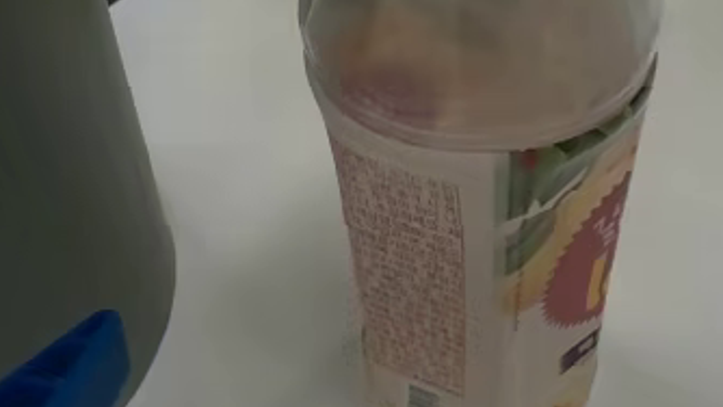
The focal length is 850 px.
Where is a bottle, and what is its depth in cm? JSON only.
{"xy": [488, 111], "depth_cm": 13.9}
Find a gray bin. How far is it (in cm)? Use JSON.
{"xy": [16, 44], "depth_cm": 17.1}
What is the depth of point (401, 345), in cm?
20.4
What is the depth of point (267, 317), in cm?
28.3
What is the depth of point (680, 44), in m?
0.370
